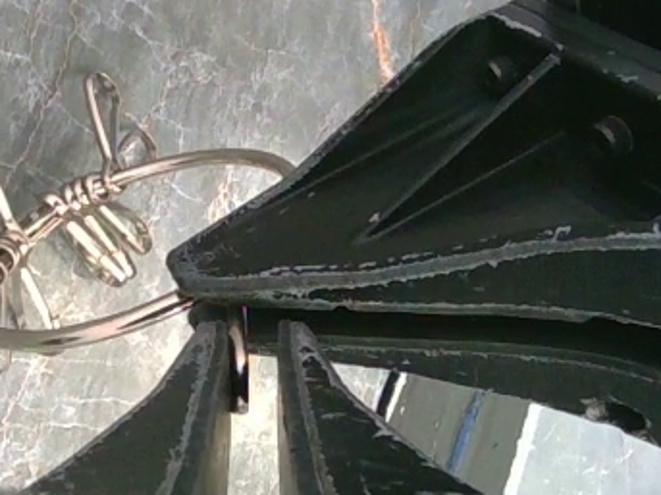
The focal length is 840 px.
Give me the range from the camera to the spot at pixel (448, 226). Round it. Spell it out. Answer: Fourteen centimetres
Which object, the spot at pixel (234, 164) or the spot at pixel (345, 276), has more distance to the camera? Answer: The spot at pixel (234, 164)
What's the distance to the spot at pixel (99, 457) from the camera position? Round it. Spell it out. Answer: Nine centimetres
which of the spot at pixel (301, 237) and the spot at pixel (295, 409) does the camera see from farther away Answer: The spot at pixel (301, 237)
